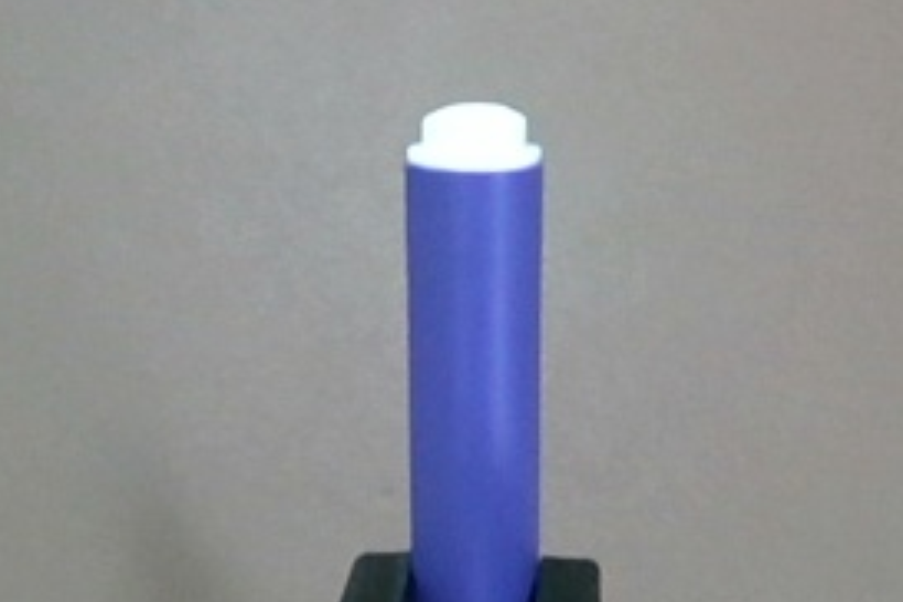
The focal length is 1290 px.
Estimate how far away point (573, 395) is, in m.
0.38
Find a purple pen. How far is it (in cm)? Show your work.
Location: (471, 170)
Edges: (415, 517), (537, 517)
Size in pixels = 537 − 415 = 122 px
True size ≈ 1.4 cm
Depth = focal length × true size / size in pixels = 1290 × 1.4 / 122 = 14.8 cm
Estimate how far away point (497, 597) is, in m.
0.15
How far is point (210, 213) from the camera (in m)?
0.38
